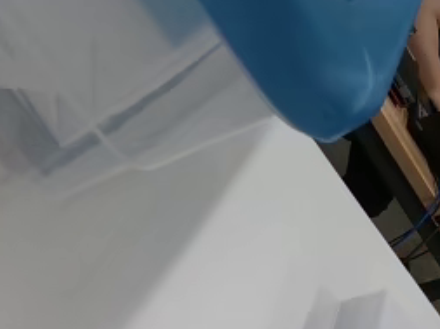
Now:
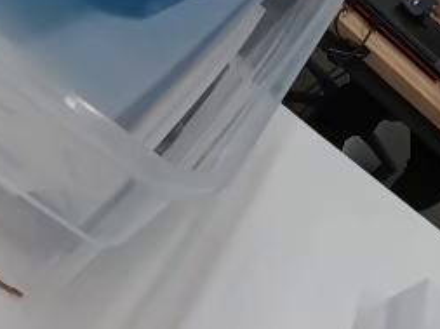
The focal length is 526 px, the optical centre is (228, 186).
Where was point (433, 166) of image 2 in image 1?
[364, 187]
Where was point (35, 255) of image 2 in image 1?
[1, 169]
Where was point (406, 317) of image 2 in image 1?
[360, 323]
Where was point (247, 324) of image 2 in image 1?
[211, 299]
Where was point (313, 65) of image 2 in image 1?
hidden
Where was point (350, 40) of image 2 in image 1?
hidden
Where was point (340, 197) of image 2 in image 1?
[312, 190]
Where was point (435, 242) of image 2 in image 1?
[386, 256]
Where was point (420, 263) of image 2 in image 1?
[371, 273]
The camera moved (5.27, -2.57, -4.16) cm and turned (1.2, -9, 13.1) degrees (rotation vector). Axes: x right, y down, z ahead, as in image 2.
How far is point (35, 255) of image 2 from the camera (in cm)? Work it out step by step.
In image 1: (1, 169)
Lens distortion: small
Corrected for the turn = (1, 169) rotated by (-1.2, 9, -13.1) degrees = (96, 221)
Parallax in x = 96 - 35 = 61 px
Pixels from centre = 96 - 228 = -132 px
Depth = (focal length * move right - pixels from centre * move ahead) / parallax = (526 * 5.27 - (-132) * (-4.16)) / 61 = (2772.02 - 549.12) / 61 = 2222.9 / 61 = 36.4 cm
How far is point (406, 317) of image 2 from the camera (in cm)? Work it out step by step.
In image 1: (360, 323)
Lens distortion: small
Corrected for the turn = (360, 323) rotated by (-1.2, 9, -13.1) degrees = (484, 298)
Parallax in x = 484 - 406 = 78 px
Pixels from centre = 484 - 228 = 256 px
Depth = (focal length * move right - pixels from centre * move ahead) / parallax = (526 * 5.27 - 256 * (-4.16)) / 78 = (2772.02 - (-1064.96)) / 78 = 3836.98 / 78 = 49.2 cm
